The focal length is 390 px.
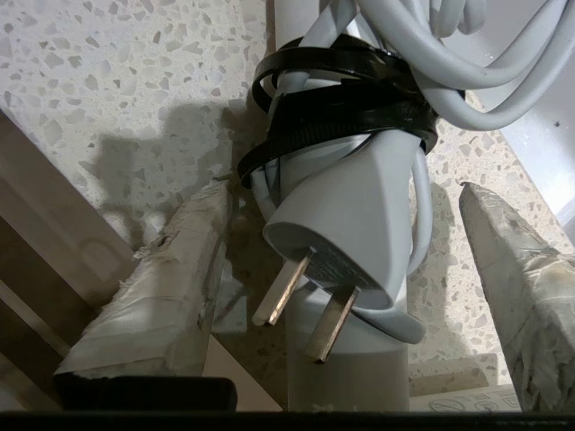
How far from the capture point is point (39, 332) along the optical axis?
0.574 meters

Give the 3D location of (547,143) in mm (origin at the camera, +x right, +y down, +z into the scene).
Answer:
(219, -61, 310)

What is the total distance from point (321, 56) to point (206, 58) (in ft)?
0.179

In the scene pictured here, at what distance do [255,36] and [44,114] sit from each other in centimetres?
7.5

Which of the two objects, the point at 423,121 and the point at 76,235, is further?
the point at 76,235

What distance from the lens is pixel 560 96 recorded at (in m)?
0.307

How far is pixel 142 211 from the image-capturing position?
0.456 feet

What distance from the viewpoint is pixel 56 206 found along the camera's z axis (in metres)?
0.669

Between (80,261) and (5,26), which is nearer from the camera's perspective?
(5,26)

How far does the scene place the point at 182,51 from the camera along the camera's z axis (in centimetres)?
13.8

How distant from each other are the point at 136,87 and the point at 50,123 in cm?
3.0

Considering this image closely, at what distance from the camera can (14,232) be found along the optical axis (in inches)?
26.10

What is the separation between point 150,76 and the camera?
0.450ft

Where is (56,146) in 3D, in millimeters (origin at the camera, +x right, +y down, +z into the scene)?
(-76, -22, 133)

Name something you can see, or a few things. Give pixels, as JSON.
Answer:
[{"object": "plug", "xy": [344, 227]}]

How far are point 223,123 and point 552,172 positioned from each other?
30.1 centimetres

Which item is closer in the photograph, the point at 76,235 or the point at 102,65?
the point at 102,65

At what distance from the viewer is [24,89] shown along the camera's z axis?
0.131m
